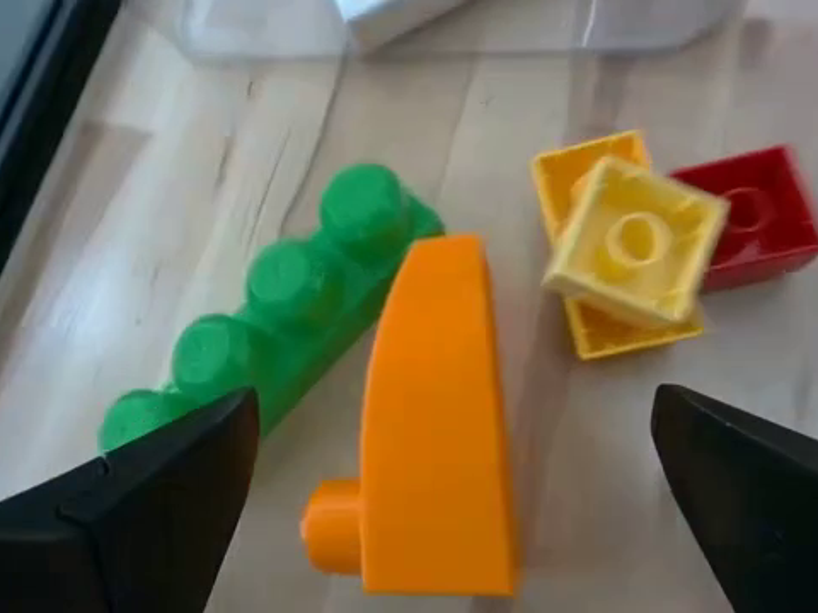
If the small red brick at pixel 754,215 were reflected across the gripper in the camera view, which side of the gripper would it end up on, left or right?
left
To move the view from the yellow brick at pixel 634,239 over to the long green brick at pixel 268,307, should the camera pan right or left?
left
Measured horizontally, which is nearer the right border of the photo: the small red brick at pixel 754,215 or the orange brick at pixel 438,433?
the small red brick
Would shifting the gripper slightly rightward, as seen by the camera, bring it nearer to the yellow brick at pixel 634,239?
yes
Putting the long green brick at pixel 268,307 and the orange brick at pixel 438,433 in a lunchbox without changing their sideways order in the image, on which side does the orange brick at pixel 438,433 end up: right or left?
right
If a horizontal line sweeps down the photo from its top edge, which would it touch first, the orange brick at pixel 438,433 or the yellow brick at pixel 634,239?
the yellow brick
